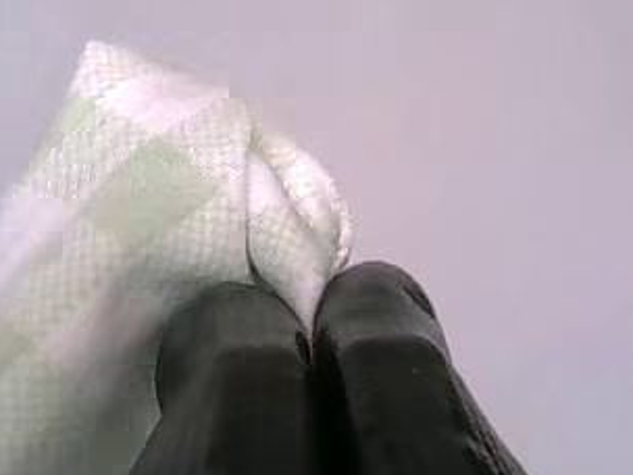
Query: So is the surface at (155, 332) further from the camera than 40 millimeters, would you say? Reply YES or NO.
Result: YES
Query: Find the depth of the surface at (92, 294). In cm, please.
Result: 8.8 centimeters
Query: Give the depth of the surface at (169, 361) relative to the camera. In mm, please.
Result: 80 millimeters
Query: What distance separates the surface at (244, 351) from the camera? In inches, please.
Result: 2.9 inches
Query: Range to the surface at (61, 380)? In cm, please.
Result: 8.6 centimeters
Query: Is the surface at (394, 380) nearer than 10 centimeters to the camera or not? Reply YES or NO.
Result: YES
